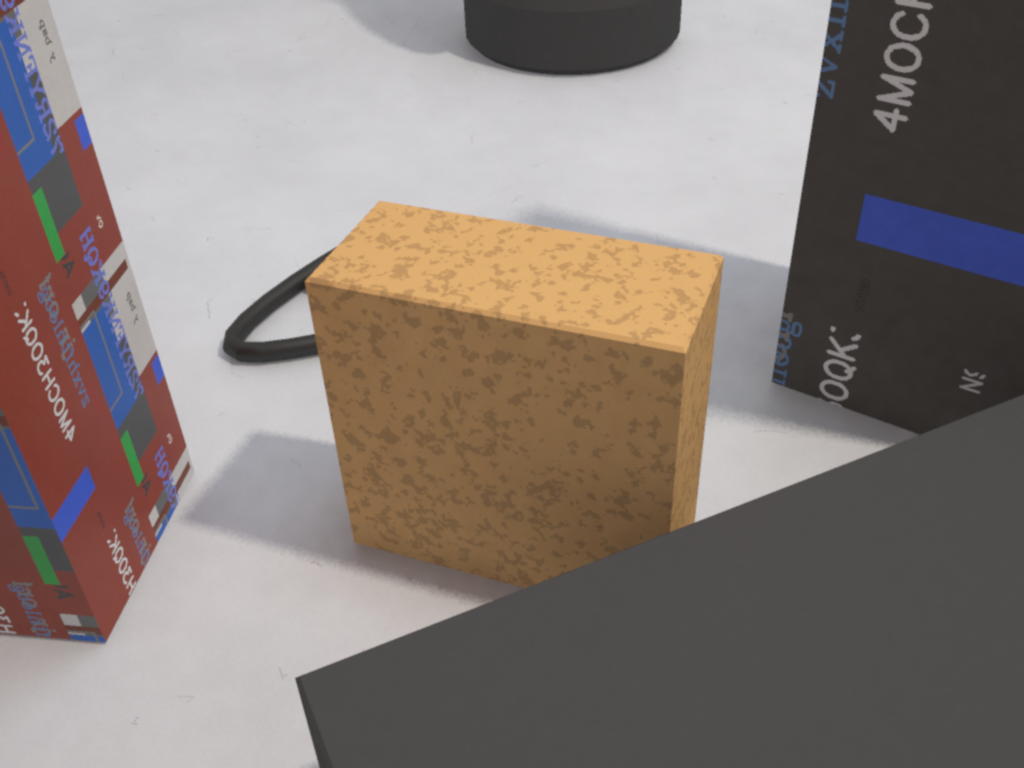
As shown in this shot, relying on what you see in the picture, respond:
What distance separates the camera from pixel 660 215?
38.8cm

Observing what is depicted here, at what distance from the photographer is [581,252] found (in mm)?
220

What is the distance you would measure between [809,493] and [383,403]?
0.301 feet

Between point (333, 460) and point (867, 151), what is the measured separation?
0.161 meters

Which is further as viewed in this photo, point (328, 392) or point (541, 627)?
point (328, 392)

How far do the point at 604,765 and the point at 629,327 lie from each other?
79mm

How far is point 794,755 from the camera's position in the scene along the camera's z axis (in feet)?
0.538

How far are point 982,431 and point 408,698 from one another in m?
0.132

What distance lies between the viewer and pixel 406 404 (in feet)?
0.747

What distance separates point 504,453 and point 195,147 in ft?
0.922

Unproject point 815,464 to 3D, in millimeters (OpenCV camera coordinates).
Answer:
(82, 22, 283)

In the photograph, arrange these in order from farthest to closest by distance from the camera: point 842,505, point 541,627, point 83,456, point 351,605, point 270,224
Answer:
point 270,224, point 351,605, point 83,456, point 842,505, point 541,627

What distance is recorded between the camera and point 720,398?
0.306 metres

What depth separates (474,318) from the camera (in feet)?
0.675

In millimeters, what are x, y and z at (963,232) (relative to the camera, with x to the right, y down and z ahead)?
(108, -36, 251)

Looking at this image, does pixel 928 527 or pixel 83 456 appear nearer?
pixel 928 527

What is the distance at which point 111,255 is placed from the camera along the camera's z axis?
23.7cm

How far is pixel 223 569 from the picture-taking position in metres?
0.261

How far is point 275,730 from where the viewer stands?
8.87 inches

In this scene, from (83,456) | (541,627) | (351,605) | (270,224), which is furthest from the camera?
(270,224)

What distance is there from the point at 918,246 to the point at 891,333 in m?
0.027

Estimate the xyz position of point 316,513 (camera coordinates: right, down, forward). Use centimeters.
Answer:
(-5.1, 3.4, 27.5)
